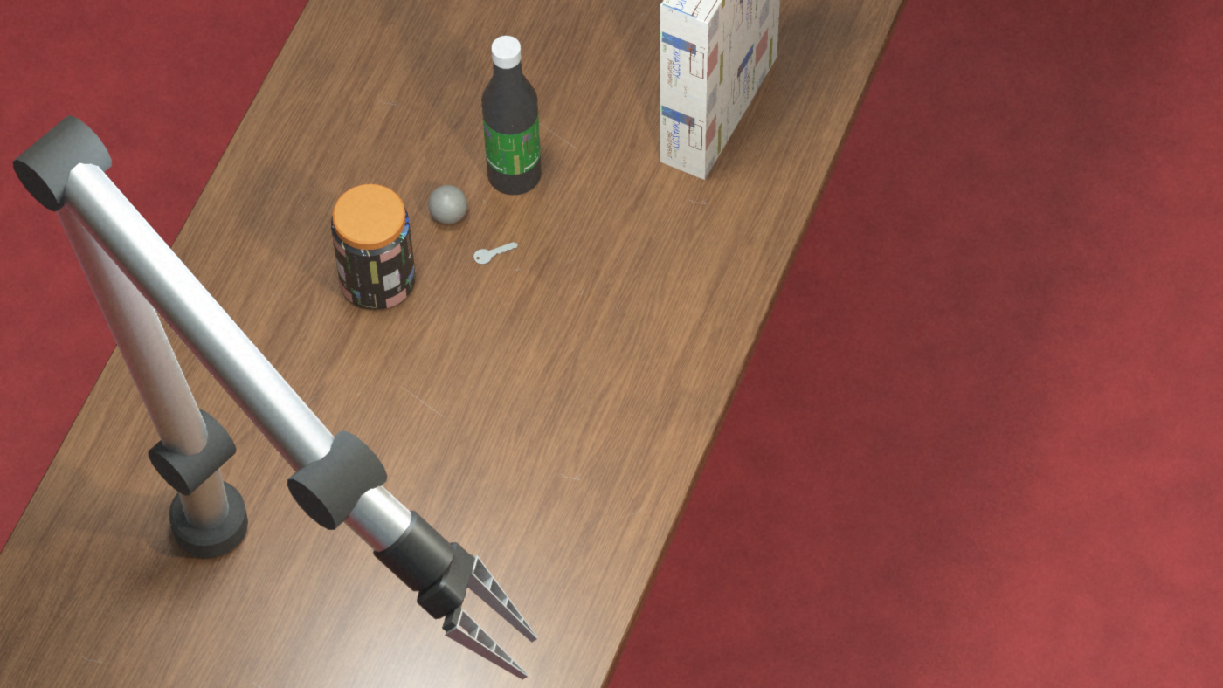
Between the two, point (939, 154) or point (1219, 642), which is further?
point (939, 154)

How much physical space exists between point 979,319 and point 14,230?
134.4 cm

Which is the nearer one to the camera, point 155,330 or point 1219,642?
point 155,330

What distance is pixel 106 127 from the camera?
15.138 ft

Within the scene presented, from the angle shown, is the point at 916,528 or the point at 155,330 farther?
the point at 916,528

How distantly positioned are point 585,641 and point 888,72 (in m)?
1.584

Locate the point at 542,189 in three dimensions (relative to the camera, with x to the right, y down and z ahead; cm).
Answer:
(-7.6, -17.0, 357.7)

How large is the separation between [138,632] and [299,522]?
201mm

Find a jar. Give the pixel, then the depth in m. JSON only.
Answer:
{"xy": [373, 246], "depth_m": 3.393}

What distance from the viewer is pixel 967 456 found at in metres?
4.317

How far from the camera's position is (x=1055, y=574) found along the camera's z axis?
4.223 meters

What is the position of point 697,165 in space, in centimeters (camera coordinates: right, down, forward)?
(9.4, -19.6, 356.3)

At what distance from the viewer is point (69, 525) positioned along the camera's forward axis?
11.039ft

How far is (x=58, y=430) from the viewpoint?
435.5 cm

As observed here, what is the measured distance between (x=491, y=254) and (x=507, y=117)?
16.5cm

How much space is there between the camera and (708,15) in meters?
3.343

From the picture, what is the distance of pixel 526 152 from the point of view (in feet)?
11.521

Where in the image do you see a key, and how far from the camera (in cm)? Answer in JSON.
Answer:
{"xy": [490, 254], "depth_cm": 353.0}

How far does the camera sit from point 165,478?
3.237m
